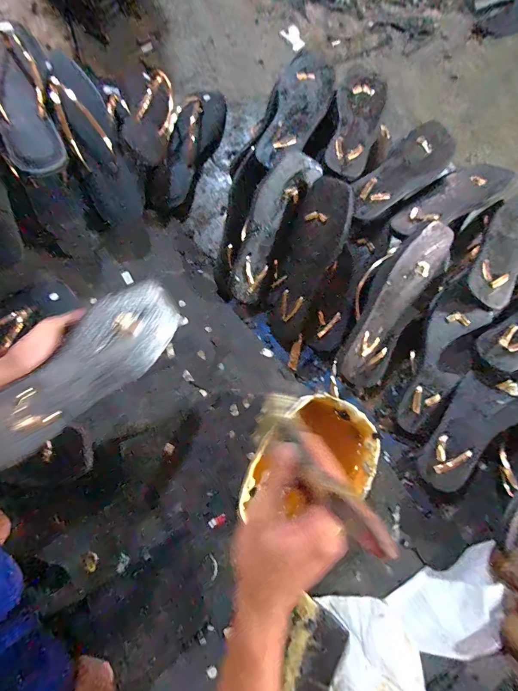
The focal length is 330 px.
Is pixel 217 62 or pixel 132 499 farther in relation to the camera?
pixel 217 62

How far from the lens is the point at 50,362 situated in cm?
32.4

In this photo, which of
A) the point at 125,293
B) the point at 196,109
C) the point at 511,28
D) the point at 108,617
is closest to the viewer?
the point at 125,293

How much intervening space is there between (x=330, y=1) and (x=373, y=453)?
94.4 centimetres

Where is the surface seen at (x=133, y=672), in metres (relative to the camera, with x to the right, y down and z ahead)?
(-0.146, 0.381, 0.379)

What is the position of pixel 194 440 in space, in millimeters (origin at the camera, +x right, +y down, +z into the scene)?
(-98, 145, 499)

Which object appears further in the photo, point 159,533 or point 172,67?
point 172,67

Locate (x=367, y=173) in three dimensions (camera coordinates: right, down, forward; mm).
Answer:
(168, -267, 507)

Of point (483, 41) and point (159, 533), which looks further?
point (483, 41)

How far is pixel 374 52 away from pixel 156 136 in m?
0.501

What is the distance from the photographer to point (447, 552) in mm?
458

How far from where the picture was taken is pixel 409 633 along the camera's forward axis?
0.417m

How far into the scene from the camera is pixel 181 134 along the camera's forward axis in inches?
22.92

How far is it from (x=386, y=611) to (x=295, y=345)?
0.377 metres

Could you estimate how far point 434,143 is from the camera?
0.534m

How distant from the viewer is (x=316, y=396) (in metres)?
0.425

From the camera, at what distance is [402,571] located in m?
0.452

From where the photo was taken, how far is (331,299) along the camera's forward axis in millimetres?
523

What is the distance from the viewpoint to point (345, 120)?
0.524 m

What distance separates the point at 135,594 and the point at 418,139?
78.9 centimetres

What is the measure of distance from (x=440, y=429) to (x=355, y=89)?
1.875ft

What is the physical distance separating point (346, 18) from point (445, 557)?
103.3cm

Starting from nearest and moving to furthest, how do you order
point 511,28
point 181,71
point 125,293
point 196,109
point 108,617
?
point 125,293
point 108,617
point 196,109
point 181,71
point 511,28
